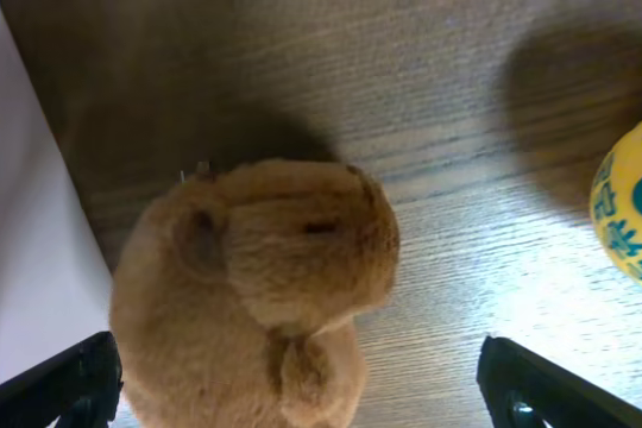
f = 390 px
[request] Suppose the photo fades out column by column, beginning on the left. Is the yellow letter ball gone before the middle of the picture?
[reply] no
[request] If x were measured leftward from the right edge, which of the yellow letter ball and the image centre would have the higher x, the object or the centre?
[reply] the centre
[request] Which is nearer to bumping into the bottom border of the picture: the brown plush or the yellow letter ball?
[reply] the brown plush
